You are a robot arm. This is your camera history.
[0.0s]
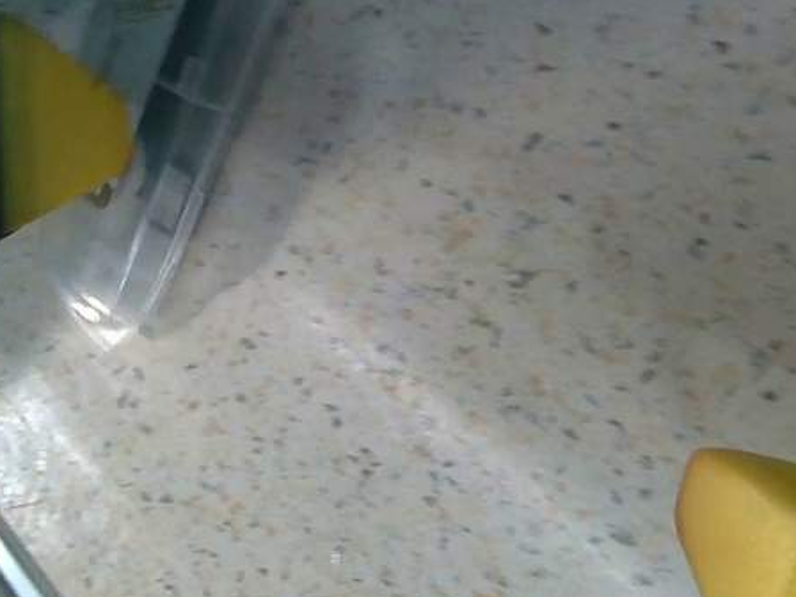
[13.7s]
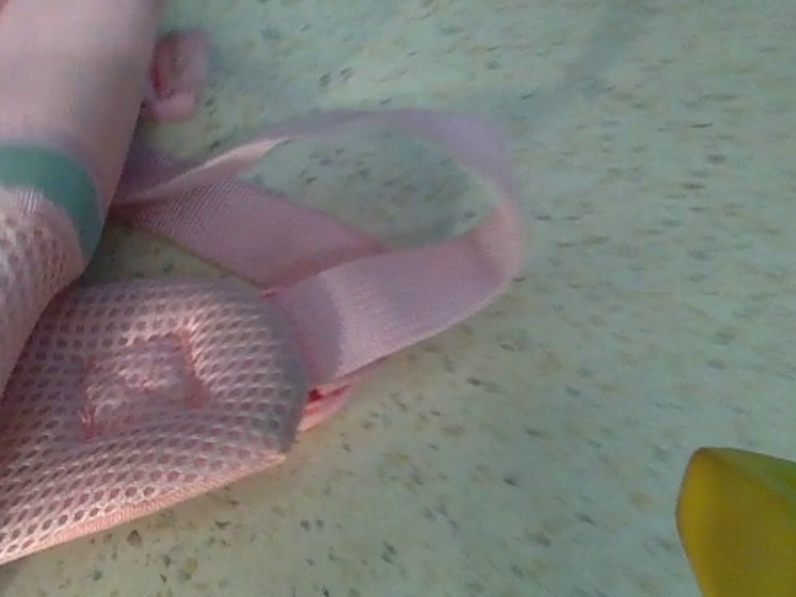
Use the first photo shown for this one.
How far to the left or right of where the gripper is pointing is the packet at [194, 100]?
Roughly 3.2 centimetres left for the packet at [194, 100].
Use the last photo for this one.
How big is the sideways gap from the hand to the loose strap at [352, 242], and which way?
For the loose strap at [352, 242]: 0.7 centimetres right.
